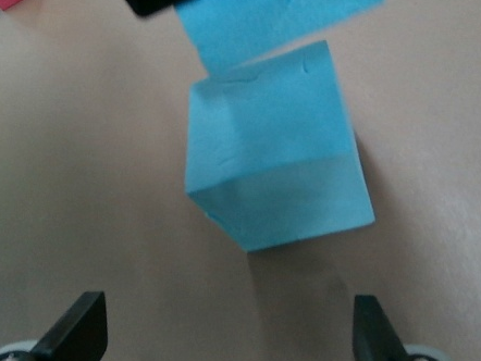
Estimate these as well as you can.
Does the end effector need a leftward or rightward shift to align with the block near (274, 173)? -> right
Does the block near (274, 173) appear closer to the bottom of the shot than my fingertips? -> no
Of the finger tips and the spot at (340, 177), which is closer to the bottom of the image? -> the finger tips
